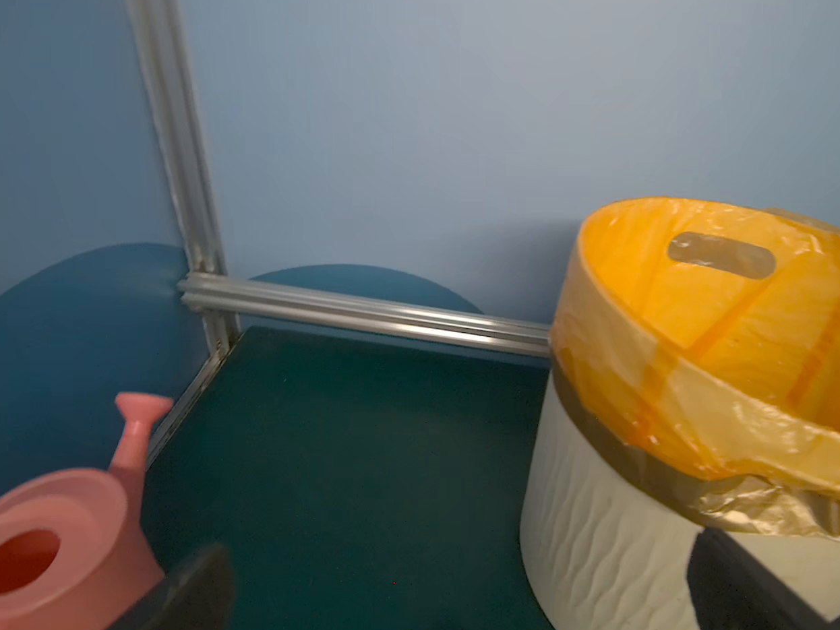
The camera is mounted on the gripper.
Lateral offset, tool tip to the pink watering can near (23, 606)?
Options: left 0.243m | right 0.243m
left 0.243m
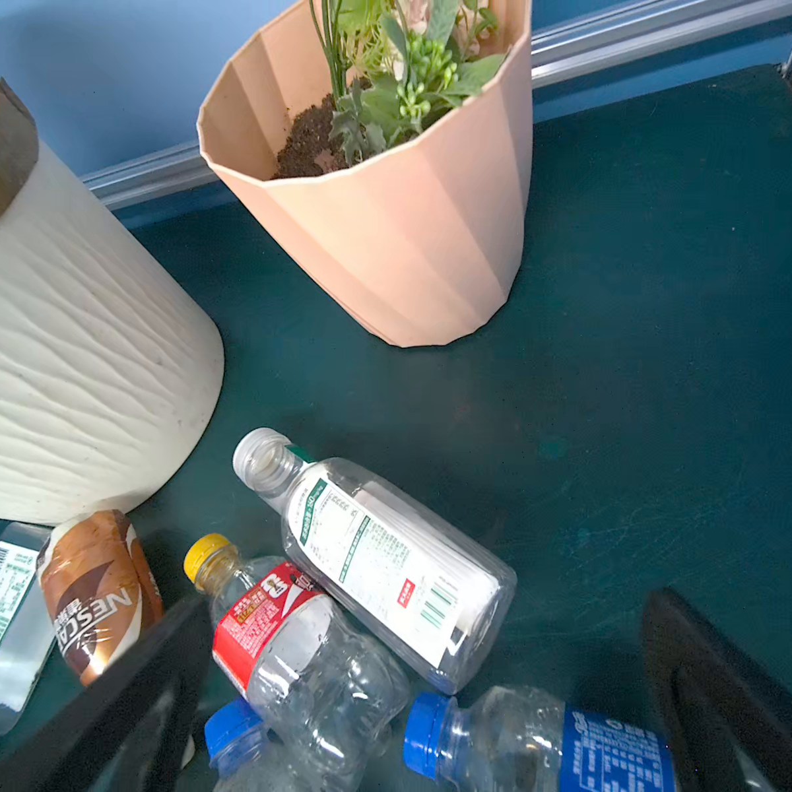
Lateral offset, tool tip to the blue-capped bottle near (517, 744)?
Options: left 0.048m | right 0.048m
right 0.048m
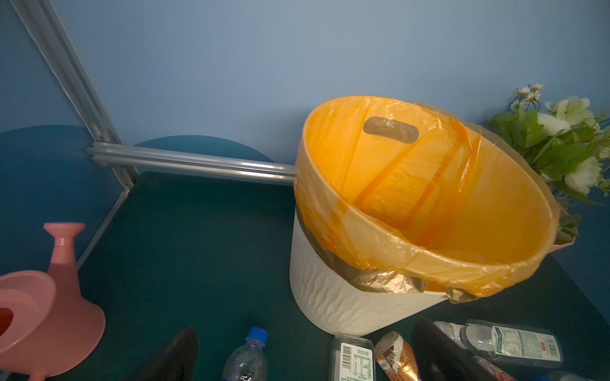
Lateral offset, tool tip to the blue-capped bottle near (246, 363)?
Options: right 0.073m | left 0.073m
left 0.073m
